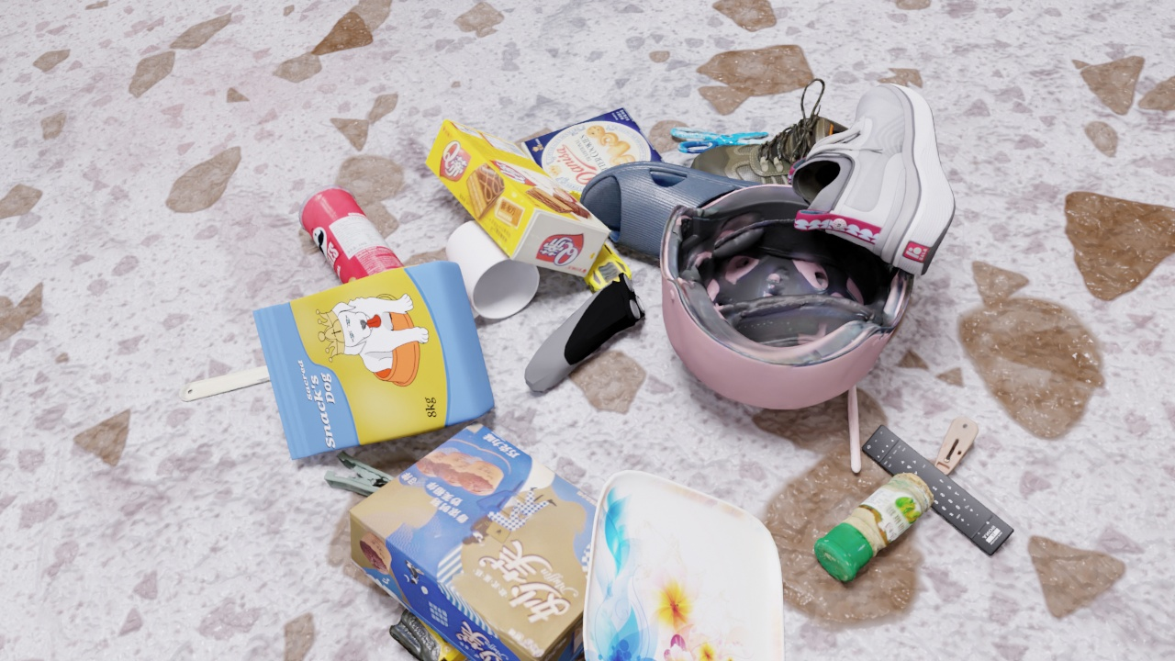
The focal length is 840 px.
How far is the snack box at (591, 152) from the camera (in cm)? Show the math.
Opposite edges: (521, 143), (661, 158)
Real size across the view: about 17.2 cm
Apparent size = sqrt((661 - 521)^2 + (158 - 143)^2) = 141 px
Depth = focal length * real size / apparent size = 840 * 17.2 / 141 = 102.5 cm
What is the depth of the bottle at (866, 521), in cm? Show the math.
Opposite edges: (825, 570), (923, 480)
Real size across the view: about 11.5 cm
Apparent size = sqrt((923 - 825)^2 + (570 - 480)^2) = 133 px
Depth = focal length * real size / apparent size = 840 * 11.5 / 133 = 72.6 cm
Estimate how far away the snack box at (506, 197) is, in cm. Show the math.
Opposite edges: (437, 133), (589, 272)
Real size across the view: about 23.1 cm
Apparent size = sqrt((589 - 437)^2 + (272 - 133)^2) = 206 px
Depth = focal length * real size / apparent size = 840 * 23.1 / 206 = 94.2 cm
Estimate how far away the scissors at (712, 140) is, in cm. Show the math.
Opposite edges: (670, 134), (766, 140)
Real size across the view: about 11.9 cm
Apparent size = sqrt((766 - 670)^2 + (140 - 134)^2) = 96 px
Depth = focal length * real size / apparent size = 840 * 11.9 / 96 = 104.1 cm
